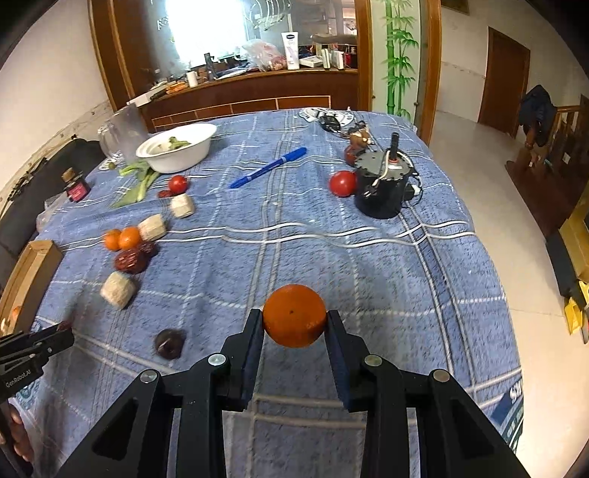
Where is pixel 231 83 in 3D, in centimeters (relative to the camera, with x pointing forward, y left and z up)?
(75.7, 25.0, 63.3)

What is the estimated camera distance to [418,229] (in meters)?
0.210

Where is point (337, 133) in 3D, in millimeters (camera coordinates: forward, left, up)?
(398, -81, 199)

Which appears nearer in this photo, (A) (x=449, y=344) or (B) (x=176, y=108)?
(A) (x=449, y=344)

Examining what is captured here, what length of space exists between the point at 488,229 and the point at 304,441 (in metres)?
1.784

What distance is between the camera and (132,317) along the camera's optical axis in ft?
0.588

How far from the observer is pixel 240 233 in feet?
0.786

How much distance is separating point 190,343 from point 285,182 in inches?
8.66

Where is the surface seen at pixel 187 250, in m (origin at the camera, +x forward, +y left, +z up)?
(0.232, 0.116, -0.012)

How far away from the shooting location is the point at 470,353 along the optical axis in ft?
0.389

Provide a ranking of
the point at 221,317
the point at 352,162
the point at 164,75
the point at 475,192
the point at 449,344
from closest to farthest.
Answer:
the point at 449,344
the point at 221,317
the point at 352,162
the point at 164,75
the point at 475,192

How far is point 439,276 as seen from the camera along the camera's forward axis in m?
0.170

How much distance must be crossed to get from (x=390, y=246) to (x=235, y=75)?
0.925m

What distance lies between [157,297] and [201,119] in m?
0.982

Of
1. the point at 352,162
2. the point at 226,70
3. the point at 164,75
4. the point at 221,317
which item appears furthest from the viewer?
the point at 164,75

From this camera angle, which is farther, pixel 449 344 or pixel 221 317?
pixel 221 317

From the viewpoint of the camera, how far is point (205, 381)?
59 millimetres

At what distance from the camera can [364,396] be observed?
0.190 feet

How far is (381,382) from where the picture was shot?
59 millimetres

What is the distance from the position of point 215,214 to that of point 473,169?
8.151 feet

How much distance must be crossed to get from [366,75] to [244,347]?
890mm

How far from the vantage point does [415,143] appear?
0.344 metres

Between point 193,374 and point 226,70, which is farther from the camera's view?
point 226,70
